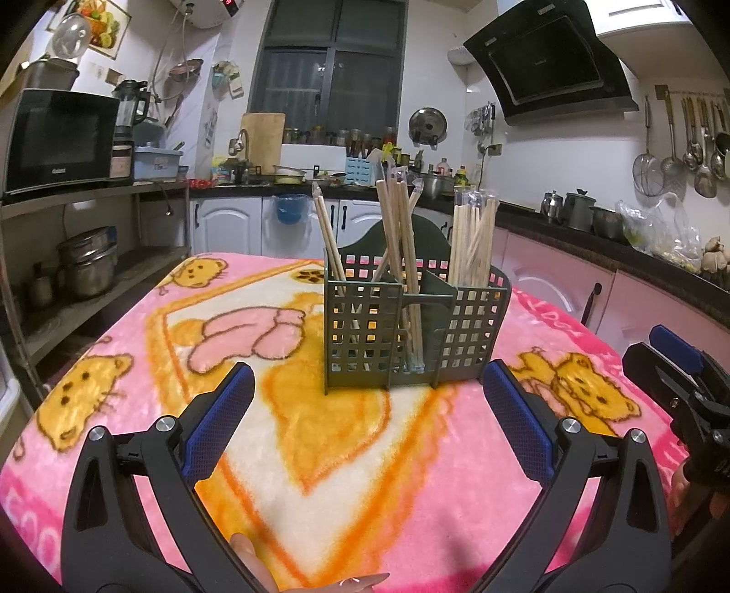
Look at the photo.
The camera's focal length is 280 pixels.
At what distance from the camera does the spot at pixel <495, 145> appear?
About 1.54 m.

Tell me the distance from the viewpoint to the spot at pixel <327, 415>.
About 0.22 m.

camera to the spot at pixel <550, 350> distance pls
About 0.34 m.

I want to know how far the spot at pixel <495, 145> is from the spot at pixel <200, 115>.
About 1.94 m.

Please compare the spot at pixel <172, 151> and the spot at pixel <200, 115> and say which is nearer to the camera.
The spot at pixel <172, 151>.

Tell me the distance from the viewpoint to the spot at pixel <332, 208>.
About 1.44 m.

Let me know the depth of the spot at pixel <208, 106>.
About 1.38 m.

